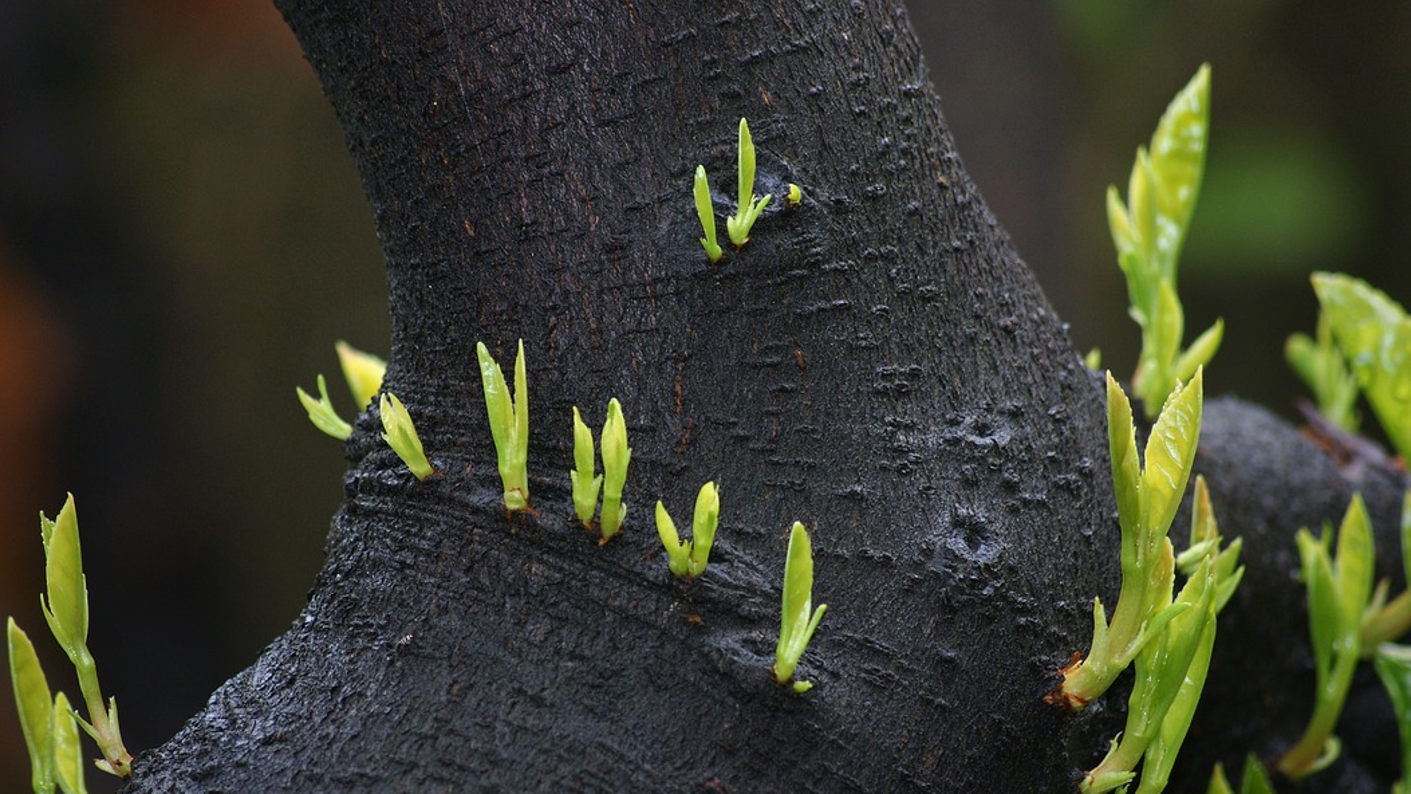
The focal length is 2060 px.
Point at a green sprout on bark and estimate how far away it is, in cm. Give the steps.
Position in the image: (1165, 240)
Edges: (1151, 416), (1202, 66)
Apparent span = sqrt((1202 - 1151)**2 + (416 - 66)**2) = 354 px
True span ~ 4.2 cm
Distance = focal length * true span / apparent span = 2060 * 4.2 / 354 = 24.4 cm
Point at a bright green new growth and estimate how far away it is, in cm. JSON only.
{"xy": [1165, 684], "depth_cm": 19.5}
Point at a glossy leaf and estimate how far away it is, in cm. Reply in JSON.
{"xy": [1403, 377], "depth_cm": 24.6}
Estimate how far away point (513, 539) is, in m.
0.196
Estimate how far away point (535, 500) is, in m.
0.196
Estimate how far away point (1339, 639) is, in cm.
24.9
